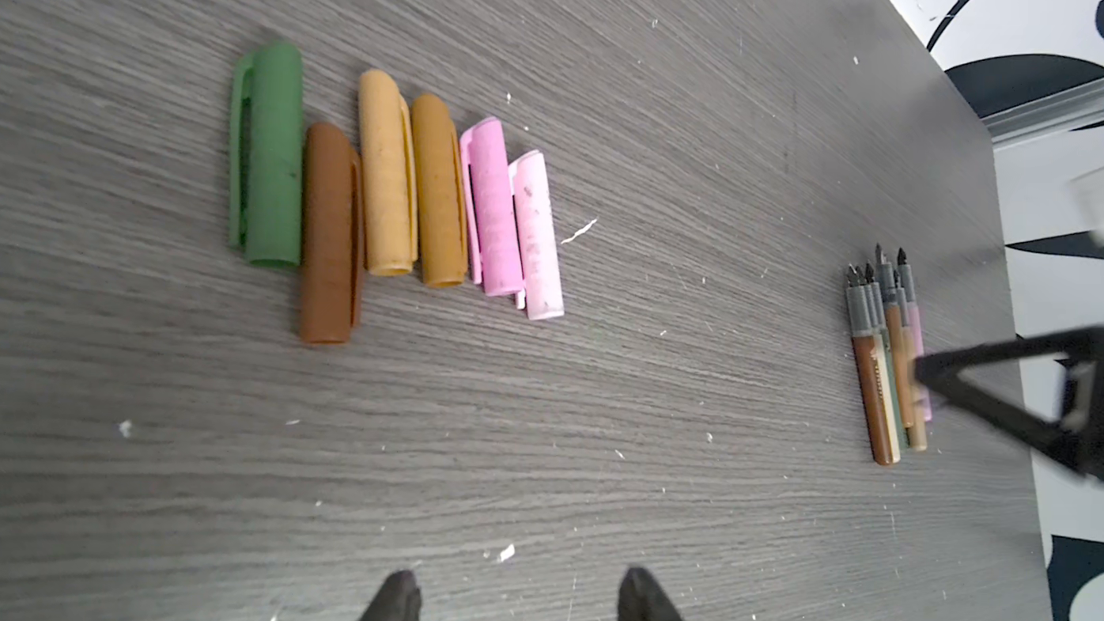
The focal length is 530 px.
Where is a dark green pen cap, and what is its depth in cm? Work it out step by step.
Pixel: (266, 85)
Opposite edges: (265, 266), (267, 45)
Size in pixels = √((267 − 265)² + (266 − 45)²) = 221 px
Physical size ≈ 5.7 cm
Distance from the camera = focal length × physical size / size in pixels = 530 × 5.7 / 221 = 13.7 cm
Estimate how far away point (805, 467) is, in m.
0.30
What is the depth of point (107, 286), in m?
0.13
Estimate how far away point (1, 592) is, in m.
0.11
